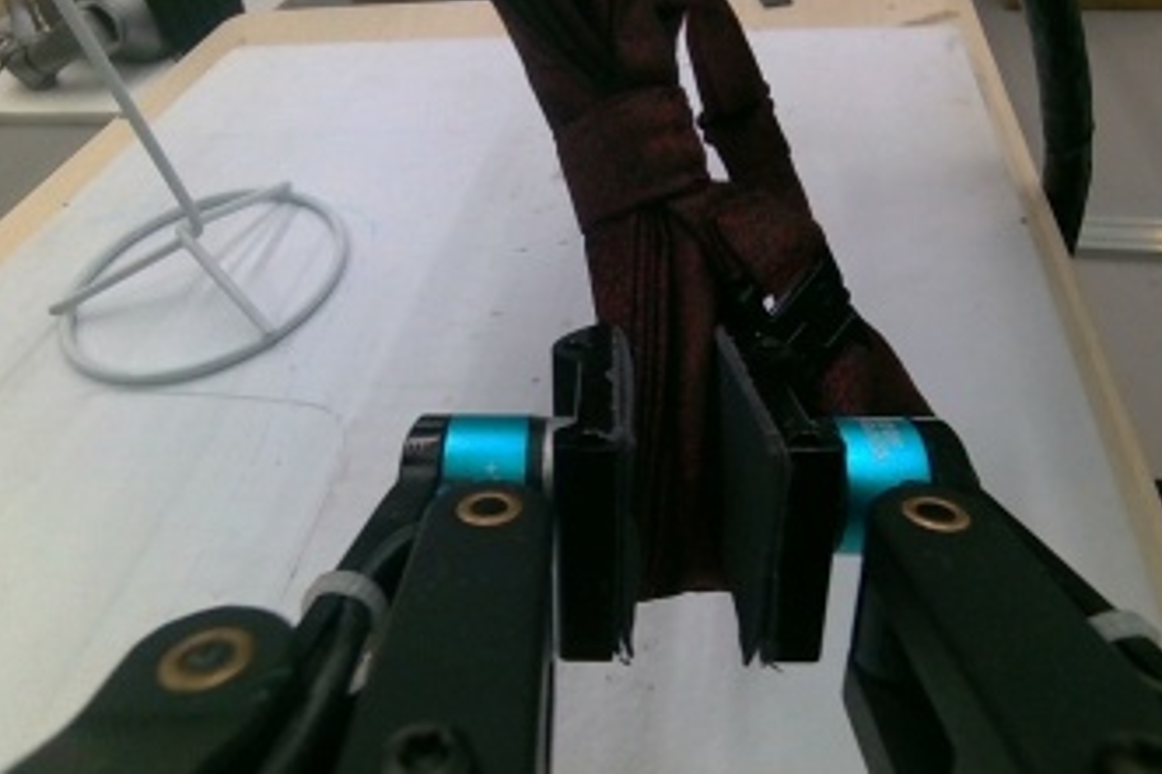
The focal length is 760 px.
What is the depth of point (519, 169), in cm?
40.4
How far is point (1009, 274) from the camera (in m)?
0.313
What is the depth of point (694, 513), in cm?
9.4
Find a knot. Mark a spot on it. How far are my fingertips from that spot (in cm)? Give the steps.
Where the fingertips would meet: at (656, 404), depth: about 11.4 cm
Knot: at (631, 148), depth: about 9.2 cm
Ahead = object depth - fingertip depth = 9.2 - 11.4 = -2.2 cm
Right of the fingertips: about -0.5 cm
Down from the fingertips: about -3.2 cm
Distance = sqrt(ahead^2 + right^2 + down^2) = sqrt((-2.2)^2 + (-0.5)^2 + (-3.2)^2) = 3.9 cm
